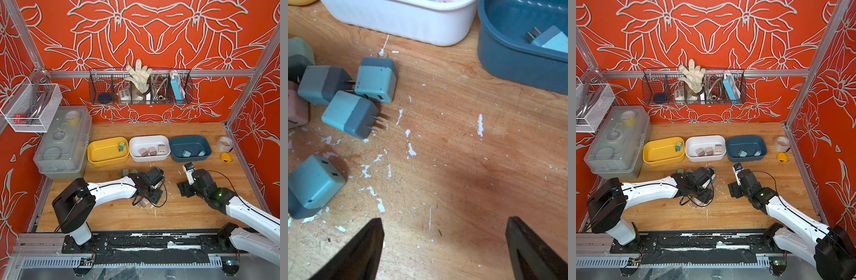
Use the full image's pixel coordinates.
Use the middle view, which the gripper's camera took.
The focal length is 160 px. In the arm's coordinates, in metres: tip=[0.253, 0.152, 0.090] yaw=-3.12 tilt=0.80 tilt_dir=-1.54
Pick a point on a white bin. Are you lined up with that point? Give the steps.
White bin: pixel (399, 22)
Going straight down, the gripper lands at: (445, 212)
Error right in the picture: about -0.062 m
Error up in the picture: about 0.215 m
Picture right, in the arm's axes = (cos(yaw), sin(yaw)) = (cos(-3.12), sin(-3.12)) = (-1.000, -0.022)
Picture up, in the arm's axes = (-sin(yaw), cos(yaw)) = (0.022, -1.000)
Move = error right * picture right + error up * picture up = -0.062 * (-1.000, -0.022) + 0.215 * (0.022, -1.000) = (0.067, -0.214) m
New position = tip + move = (0.253, 0.152) + (0.067, -0.214) = (0.320, -0.062) m
Length of the move = sqrt(0.067^2 + (-0.214)^2) = 0.224 m
Lined up (within 0.02 m)? 0.224 >= 0.02, so no
